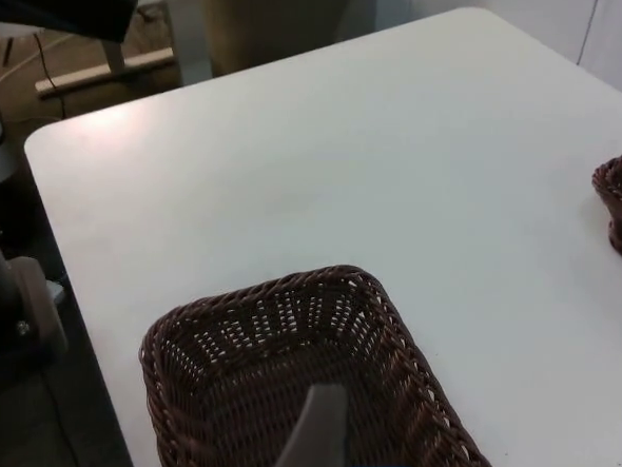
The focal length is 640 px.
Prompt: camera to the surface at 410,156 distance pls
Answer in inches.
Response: around 29.2 inches

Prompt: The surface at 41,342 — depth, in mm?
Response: around 470 millimeters

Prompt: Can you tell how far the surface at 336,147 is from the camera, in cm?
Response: around 75.6 centimeters

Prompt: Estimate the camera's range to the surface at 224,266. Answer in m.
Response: around 0.619 meters

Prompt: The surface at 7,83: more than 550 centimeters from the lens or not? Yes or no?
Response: no

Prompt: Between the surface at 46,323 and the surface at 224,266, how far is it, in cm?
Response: around 18.2 centimeters

